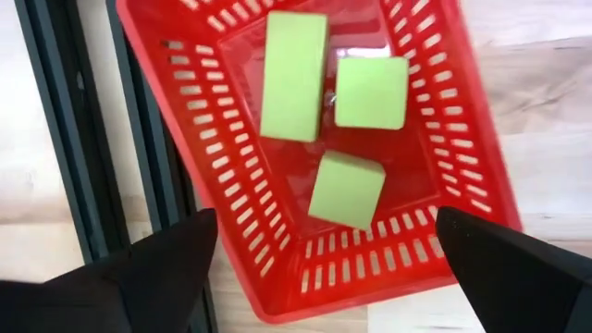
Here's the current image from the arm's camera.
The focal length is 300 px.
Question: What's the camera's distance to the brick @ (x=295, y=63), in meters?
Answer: The depth of the brick @ (x=295, y=63) is 0.137 meters.

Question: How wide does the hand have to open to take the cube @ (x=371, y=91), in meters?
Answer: The physical width of the cube @ (x=371, y=91) comes out to 0.029 meters.

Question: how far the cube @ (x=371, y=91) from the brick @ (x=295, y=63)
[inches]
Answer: A string stretched from the cube @ (x=371, y=91) to the brick @ (x=295, y=63) would measure 1.5 inches.

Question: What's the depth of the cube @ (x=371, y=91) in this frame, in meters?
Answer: The range from the camera to the cube @ (x=371, y=91) is 0.127 meters.

